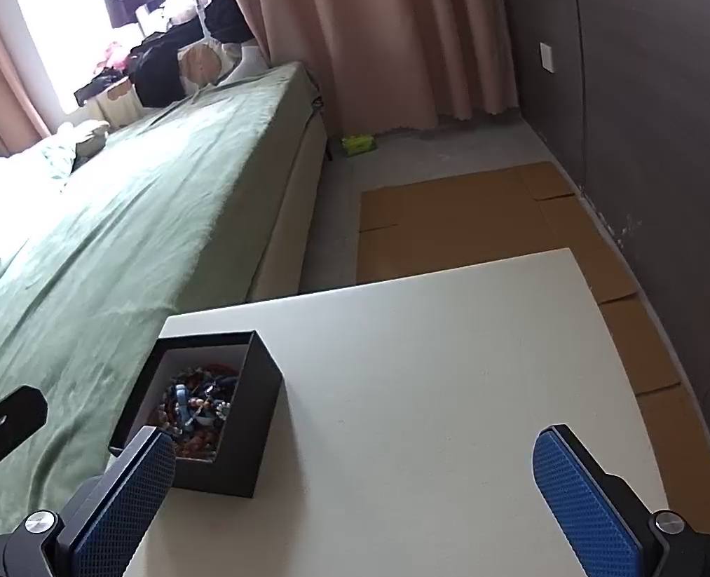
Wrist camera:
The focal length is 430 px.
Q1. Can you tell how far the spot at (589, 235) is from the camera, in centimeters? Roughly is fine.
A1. Estimated at 102 centimeters.

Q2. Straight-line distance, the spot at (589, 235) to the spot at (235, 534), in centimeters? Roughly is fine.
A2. roughly 108 centimeters

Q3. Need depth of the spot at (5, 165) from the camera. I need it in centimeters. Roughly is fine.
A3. I'd estimate 117 centimeters.

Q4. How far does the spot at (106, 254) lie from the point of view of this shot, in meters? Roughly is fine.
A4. 0.67 meters.

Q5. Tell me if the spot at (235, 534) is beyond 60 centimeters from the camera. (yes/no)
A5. No

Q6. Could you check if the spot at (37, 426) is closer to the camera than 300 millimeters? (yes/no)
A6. Yes

